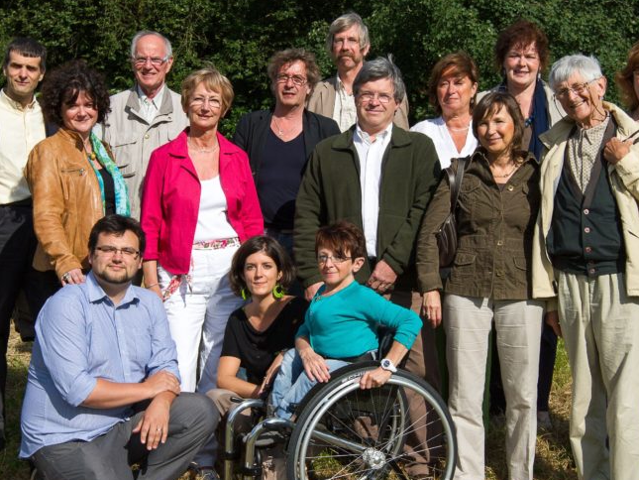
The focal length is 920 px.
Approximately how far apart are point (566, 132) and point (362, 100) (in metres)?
0.96

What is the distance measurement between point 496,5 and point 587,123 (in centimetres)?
1147

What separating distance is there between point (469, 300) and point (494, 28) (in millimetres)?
11653

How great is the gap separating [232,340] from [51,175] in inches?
47.8

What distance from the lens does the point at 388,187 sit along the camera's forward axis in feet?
14.3

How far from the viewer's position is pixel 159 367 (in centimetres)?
431

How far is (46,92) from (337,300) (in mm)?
1837

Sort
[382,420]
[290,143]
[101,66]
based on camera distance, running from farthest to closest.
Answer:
1. [101,66]
2. [290,143]
3. [382,420]

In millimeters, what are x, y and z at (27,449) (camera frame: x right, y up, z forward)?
(-1328, -953, 4154)

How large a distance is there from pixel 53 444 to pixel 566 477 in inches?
97.5

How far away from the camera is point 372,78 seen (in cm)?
436

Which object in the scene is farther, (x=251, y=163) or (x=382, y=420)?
(x=251, y=163)

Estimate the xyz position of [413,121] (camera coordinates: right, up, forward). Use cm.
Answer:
(195, 245, 1900)

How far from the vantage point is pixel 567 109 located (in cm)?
398

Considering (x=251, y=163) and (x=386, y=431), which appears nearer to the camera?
(x=386, y=431)

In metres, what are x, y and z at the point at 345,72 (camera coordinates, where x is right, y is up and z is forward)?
(0.15, 0.97, 5.35)

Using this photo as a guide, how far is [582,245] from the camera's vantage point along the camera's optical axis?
3.84 metres

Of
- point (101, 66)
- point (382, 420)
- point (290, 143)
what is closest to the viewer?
point (382, 420)

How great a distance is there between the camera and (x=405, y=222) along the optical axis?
14.2ft

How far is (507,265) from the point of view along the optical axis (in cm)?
403

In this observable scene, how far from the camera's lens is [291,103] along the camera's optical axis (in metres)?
4.91

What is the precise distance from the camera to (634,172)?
12.1 ft
